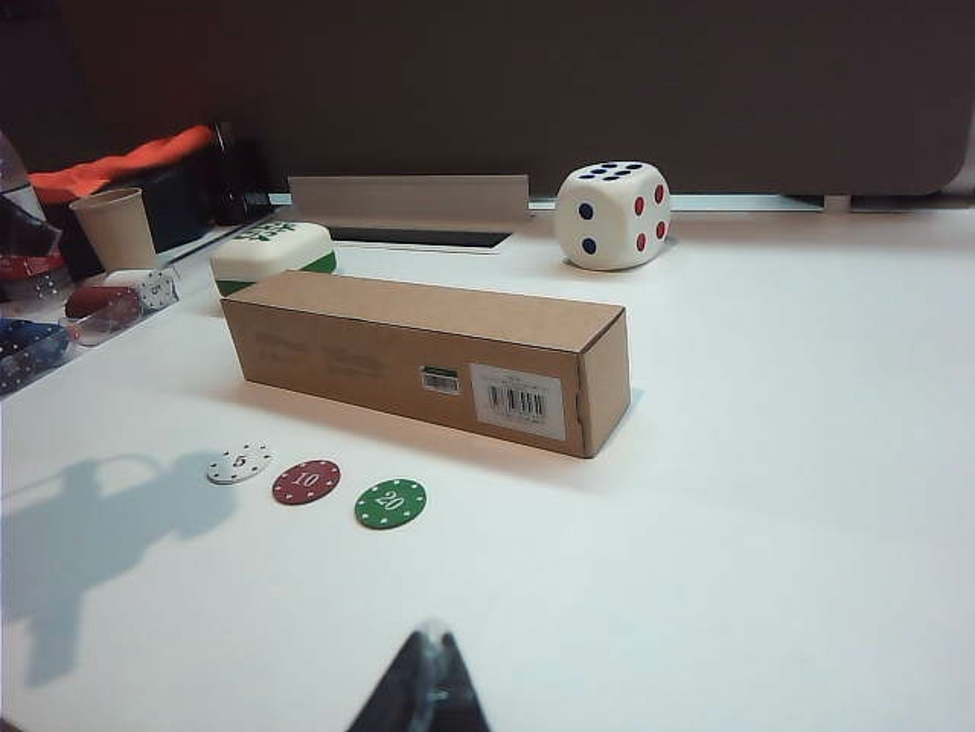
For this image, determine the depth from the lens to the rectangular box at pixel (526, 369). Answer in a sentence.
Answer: In camera coordinates, the rectangular box at pixel (526, 369) has a depth of 38.1 centimeters.
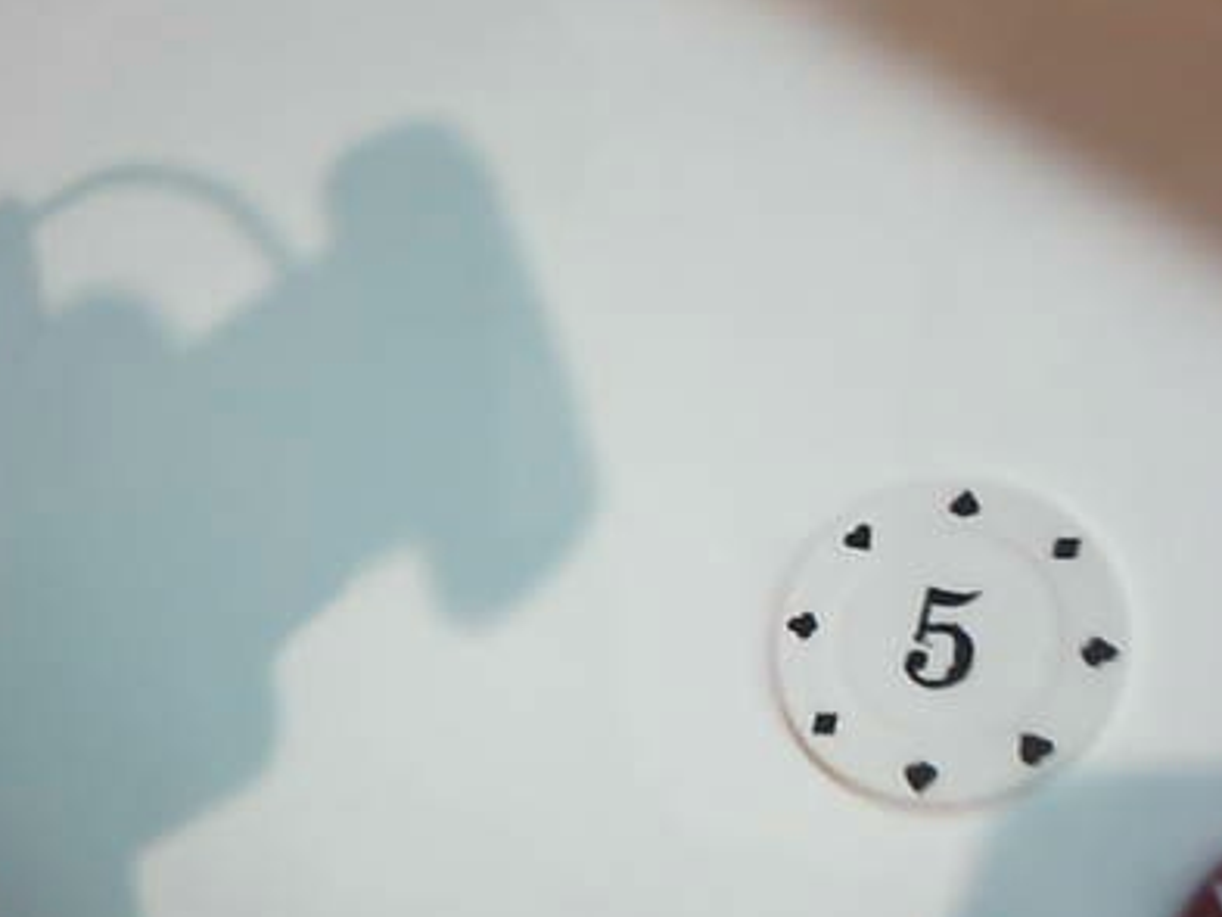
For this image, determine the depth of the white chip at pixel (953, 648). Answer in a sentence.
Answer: In camera coordinates, the white chip at pixel (953, 648) has a depth of 16.4 centimeters.
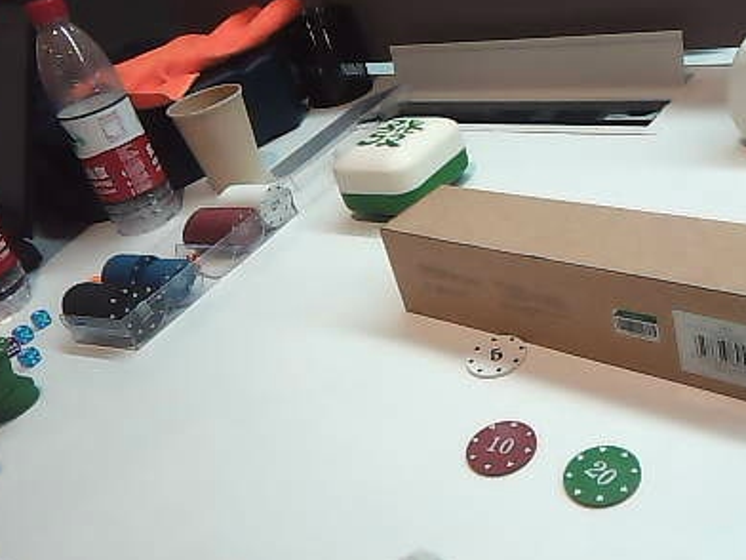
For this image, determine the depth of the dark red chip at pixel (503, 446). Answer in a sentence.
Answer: In camera coordinates, the dark red chip at pixel (503, 446) has a depth of 46.3 centimeters.
